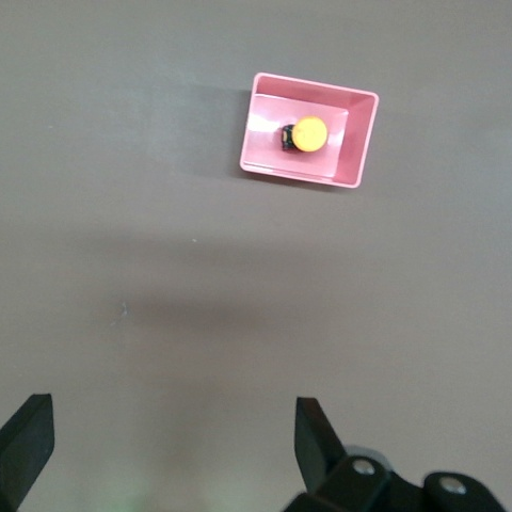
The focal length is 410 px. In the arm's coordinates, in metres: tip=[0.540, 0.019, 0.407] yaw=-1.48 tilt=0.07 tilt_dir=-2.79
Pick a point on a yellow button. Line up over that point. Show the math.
Yellow button: at (310, 132)
Spot straight below the gripper: (189, 246)
Gap right in the picture ~ 0.139 m
Gap up in the picture ~ 0.141 m
Picture right, in the arm's axes = (cos(yaw), sin(yaw)) = (cos(-1.48), sin(-1.48)) = (0.091, -0.996)
Picture up, in the arm's axes = (-sin(yaw), cos(yaw)) = (0.996, 0.091)
Move = gap right * picture right + gap up * picture up = 0.139 * (0.091, -0.996) + 0.141 * (0.996, 0.091) = (0.153, -0.126) m
New position = tip + move = (0.540, 0.019) + (0.153, -0.126) = (0.693, -0.107) m
Length of the move = sqrt(0.153**2 + (-0.126)**2) = 0.198 m
Lined up already (within 0.02 m)? 0.198 >= 0.02, so no
